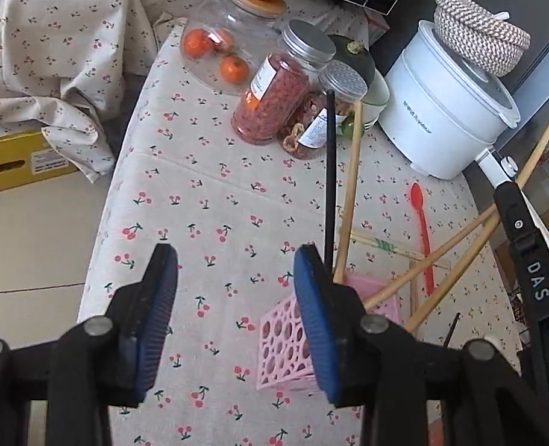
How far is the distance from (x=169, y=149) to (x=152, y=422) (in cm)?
26.0

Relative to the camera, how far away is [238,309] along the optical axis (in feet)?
1.037

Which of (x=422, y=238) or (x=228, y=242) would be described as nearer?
(x=228, y=242)

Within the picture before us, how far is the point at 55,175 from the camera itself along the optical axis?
0.588 m

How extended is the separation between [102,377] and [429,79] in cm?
54.3

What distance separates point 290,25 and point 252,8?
0.263ft

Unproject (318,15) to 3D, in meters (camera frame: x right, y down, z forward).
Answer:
(0.090, -0.380, 0.610)

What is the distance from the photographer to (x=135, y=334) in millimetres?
78

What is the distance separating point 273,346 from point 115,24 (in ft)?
1.426

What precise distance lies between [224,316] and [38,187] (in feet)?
1.593

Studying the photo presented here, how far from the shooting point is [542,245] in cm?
13.0

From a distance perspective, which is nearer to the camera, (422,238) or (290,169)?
(290,169)

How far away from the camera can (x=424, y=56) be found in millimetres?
480

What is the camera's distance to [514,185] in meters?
0.194

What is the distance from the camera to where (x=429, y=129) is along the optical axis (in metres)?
0.513

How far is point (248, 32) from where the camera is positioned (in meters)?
0.399

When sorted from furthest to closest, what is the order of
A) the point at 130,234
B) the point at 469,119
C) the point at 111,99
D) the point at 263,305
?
the point at 111,99 → the point at 469,119 → the point at 263,305 → the point at 130,234

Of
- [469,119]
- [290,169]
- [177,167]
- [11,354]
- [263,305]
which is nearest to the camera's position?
[11,354]

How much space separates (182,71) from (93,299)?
310mm

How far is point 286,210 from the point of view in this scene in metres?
0.401

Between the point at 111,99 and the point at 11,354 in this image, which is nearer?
the point at 11,354

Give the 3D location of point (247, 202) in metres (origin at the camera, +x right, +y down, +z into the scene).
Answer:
(-0.027, -0.021, 0.380)

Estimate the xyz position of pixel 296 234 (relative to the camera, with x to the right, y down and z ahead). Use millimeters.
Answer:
(23, 12, 390)
